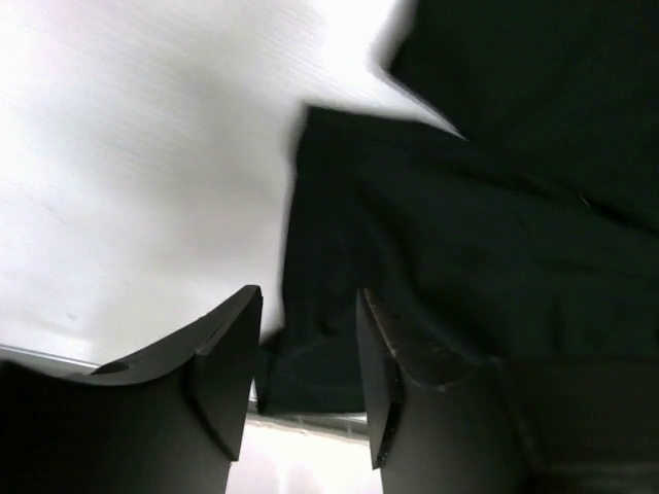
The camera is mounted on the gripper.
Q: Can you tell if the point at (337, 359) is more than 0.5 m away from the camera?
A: Nope
